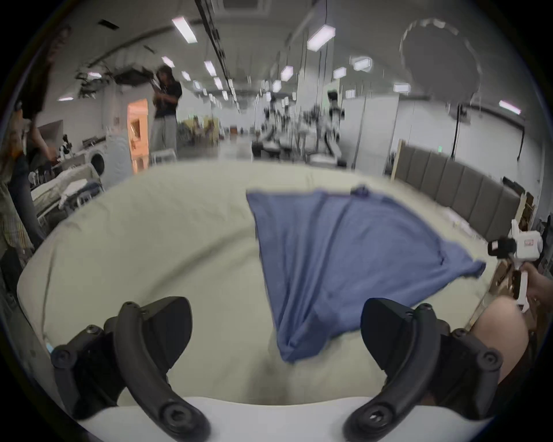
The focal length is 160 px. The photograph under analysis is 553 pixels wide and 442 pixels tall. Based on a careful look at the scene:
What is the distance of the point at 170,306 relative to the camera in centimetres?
6.7

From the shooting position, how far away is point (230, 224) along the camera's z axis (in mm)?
364

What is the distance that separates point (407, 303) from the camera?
188 mm

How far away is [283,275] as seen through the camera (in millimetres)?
244

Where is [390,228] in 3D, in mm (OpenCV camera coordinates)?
(345, 20, 418)

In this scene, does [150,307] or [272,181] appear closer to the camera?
[150,307]

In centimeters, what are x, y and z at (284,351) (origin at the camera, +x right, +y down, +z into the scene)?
(0.9, 14.2, 14.2)

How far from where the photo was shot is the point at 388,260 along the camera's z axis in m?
0.294

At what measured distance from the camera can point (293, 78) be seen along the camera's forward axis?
480.8 centimetres

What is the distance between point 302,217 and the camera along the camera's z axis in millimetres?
423

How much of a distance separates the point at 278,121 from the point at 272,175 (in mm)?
3434

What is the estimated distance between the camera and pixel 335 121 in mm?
2255

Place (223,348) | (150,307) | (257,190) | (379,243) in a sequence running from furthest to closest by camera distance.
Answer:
1. (257,190)
2. (379,243)
3. (223,348)
4. (150,307)

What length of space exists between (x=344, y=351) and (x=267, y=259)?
7.34 inches

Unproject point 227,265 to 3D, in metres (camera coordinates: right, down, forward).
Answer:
(-0.080, 0.071, 0.252)

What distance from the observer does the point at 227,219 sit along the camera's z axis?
38.2 cm

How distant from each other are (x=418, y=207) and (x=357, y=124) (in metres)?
3.562

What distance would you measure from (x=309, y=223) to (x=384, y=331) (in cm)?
34.5

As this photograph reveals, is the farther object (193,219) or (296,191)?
(296,191)

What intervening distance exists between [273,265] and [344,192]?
22.98 inches

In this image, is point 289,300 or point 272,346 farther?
point 289,300

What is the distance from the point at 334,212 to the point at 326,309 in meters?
0.326

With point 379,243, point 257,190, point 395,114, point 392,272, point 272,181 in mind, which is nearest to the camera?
point 392,272
